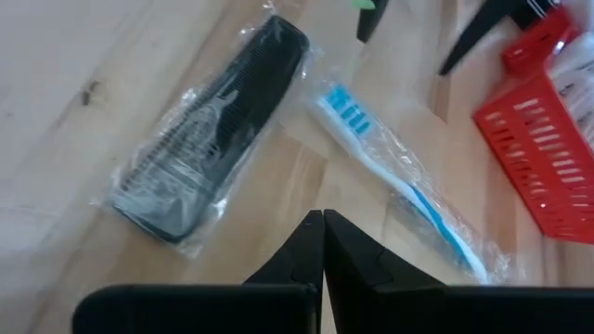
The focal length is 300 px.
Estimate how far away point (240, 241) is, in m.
0.122
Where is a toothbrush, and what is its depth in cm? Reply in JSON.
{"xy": [349, 123], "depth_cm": 15.4}
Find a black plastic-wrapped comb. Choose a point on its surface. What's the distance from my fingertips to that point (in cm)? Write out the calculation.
Where the fingertips would meet: at (326, 222), depth ≈ 11.0 cm
Black plastic-wrapped comb: at (163, 195), depth ≈ 11.1 cm
Ahead = object depth - fingertip depth = 11.1 - 11.0 = 0.1 cm
Right of the fingertips ≈ -6.0 cm
Down from the fingertips ≈ -1.0 cm
Distance = sqrt(ahead^2 + right^2 + down^2) = sqrt(0.1^2 + (-6.0)^2 + (-1.0)^2) = 6.1 cm
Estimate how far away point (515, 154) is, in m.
0.230
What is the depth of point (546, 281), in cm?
23.4
